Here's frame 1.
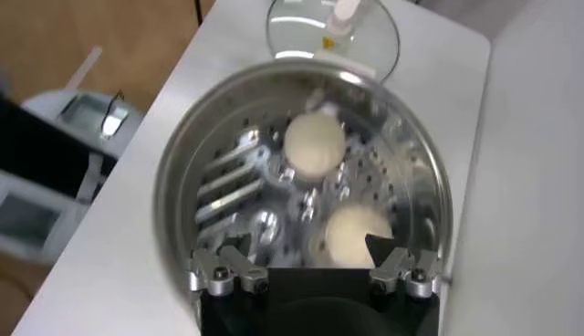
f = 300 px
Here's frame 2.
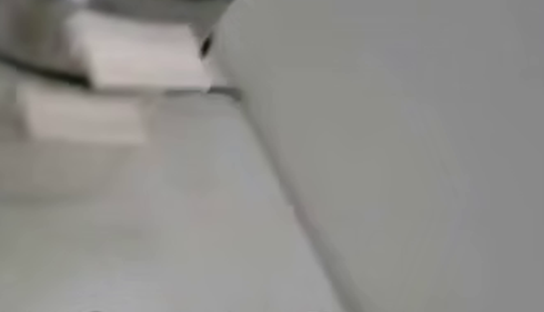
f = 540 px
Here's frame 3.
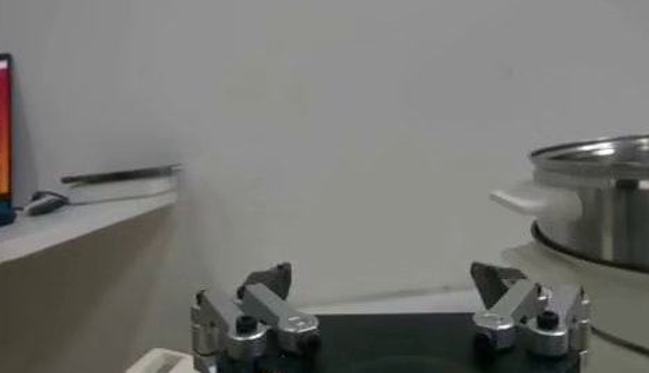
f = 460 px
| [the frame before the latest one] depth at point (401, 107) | 21.7 inches |
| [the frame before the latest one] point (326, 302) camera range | 19.8 inches |
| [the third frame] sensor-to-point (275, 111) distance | 27.3 inches |
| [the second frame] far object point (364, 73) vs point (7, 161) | point (364, 73) |
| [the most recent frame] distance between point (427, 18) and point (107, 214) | 19.8 inches |
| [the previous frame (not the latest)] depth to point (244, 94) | 23.8 inches |
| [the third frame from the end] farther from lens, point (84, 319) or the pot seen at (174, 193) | point (84, 319) |
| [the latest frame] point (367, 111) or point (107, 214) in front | point (107, 214) |
